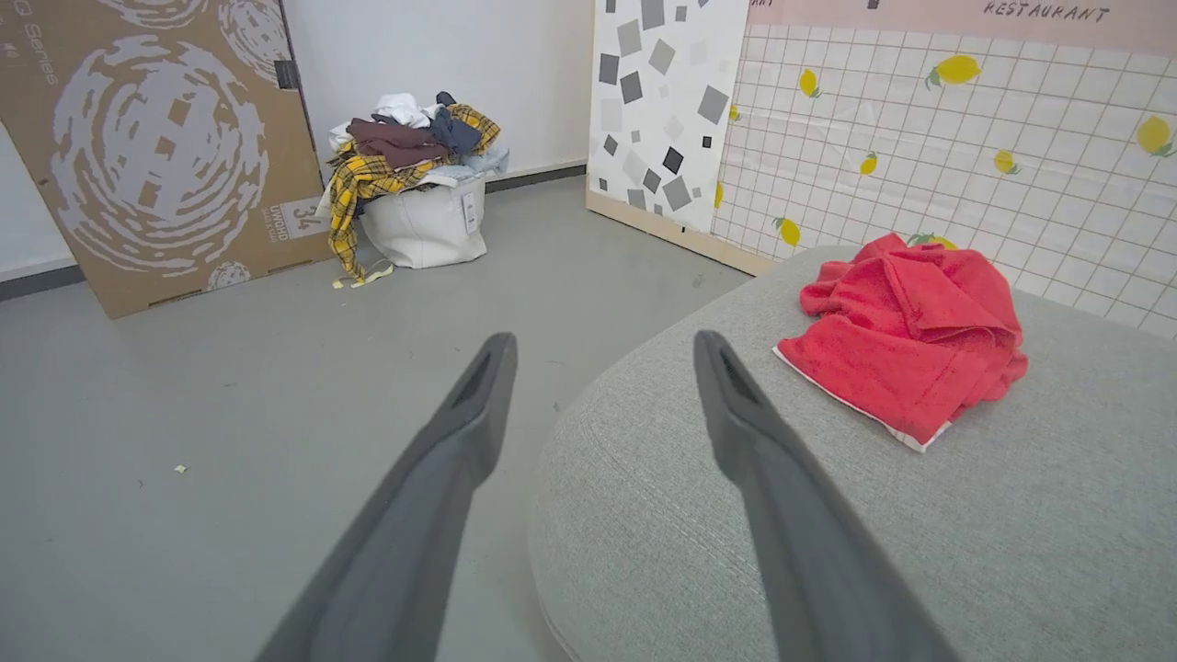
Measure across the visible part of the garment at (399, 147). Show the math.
Real span ~ 21.5 cm
Endpoints: (355, 140), (445, 155)
Apparent span = sqrt((445 - 355)**2 + (155 - 140)**2) = 91 px
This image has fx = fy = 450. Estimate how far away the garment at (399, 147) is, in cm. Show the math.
Depth = focal length * real span / apparent span = 450 * 21.5 / 91 = 106.3 cm
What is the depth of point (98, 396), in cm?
82.8
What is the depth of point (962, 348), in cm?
28.3
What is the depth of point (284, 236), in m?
1.212
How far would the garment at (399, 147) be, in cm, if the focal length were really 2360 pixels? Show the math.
Depth = focal length * real span / apparent span = 2360 * 21.5 / 91 = 557.6 cm
